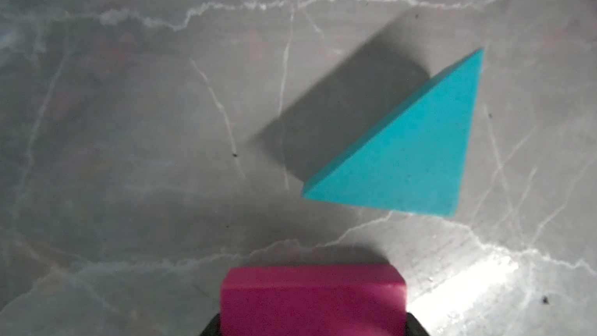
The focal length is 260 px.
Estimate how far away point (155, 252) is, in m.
0.10
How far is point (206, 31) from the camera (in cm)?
9.4
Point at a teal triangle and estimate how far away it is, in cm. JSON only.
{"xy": [399, 170], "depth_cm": 6.8}
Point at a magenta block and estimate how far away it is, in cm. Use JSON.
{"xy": [308, 318], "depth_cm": 8.3}
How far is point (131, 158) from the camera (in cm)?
9.8
